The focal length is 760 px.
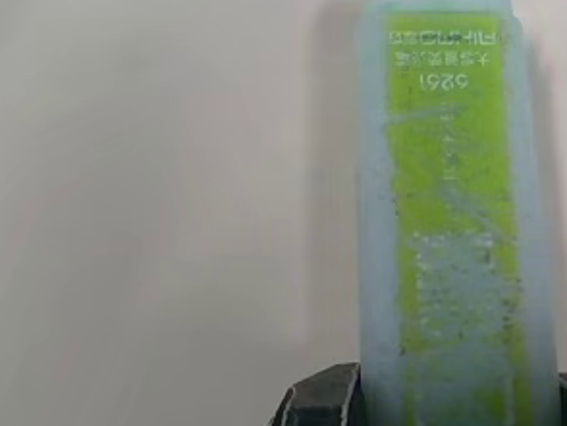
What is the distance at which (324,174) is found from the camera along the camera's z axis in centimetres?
12.5

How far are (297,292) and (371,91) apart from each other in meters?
0.033

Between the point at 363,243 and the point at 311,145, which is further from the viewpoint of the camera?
the point at 311,145

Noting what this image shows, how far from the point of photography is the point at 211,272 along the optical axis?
0.120m

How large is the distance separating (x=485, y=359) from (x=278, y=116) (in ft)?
0.204

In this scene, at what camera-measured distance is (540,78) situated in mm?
128

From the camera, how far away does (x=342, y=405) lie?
7.5cm

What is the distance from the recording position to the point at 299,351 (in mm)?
111

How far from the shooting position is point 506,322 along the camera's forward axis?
84 mm

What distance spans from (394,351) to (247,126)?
0.057 m

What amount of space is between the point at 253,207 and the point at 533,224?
0.159 feet

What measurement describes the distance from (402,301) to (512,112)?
0.030 m

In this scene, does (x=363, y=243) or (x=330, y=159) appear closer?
(x=363, y=243)

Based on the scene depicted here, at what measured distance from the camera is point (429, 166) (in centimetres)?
9.5

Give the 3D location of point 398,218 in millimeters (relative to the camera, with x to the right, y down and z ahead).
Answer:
(14, 1, 92)

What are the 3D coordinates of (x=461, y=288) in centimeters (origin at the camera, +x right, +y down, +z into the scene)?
(2.1, 0.9, 8.7)

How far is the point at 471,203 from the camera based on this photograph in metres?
0.092

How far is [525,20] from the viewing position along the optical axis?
0.436ft

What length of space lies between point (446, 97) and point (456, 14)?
0.045 feet

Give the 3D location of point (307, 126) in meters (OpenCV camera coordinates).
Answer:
(0.004, -0.014, 0.129)

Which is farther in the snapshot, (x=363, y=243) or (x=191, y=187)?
(x=191, y=187)
